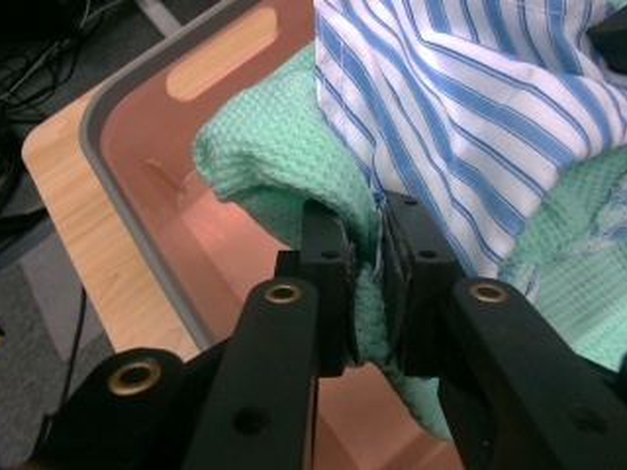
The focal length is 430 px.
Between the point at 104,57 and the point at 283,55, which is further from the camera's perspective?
the point at 104,57

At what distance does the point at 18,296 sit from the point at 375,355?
4.523 feet

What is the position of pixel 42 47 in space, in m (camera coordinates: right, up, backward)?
(-0.999, 0.690, -1.596)

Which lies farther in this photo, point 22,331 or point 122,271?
point 22,331

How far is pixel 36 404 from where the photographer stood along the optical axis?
3.438 ft

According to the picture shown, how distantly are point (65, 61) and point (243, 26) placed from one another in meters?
1.61

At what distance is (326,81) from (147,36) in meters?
1.66

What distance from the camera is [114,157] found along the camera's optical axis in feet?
0.79

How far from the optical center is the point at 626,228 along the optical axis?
16.1 centimetres

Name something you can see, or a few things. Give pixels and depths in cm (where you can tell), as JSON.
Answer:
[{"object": "striped cloth", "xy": [502, 108], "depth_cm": 10.5}, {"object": "green cloth", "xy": [257, 167]}]

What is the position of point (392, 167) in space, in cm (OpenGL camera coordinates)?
(2.0, 1.7, -10.6)

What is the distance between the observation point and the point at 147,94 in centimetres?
25.4

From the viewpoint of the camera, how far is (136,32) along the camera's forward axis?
5.032 feet

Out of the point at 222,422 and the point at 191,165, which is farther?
the point at 191,165

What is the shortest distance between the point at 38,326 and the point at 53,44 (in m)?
1.06

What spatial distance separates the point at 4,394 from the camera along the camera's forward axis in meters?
1.08

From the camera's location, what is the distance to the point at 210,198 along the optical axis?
0.970 feet

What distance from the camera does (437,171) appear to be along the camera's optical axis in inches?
4.37
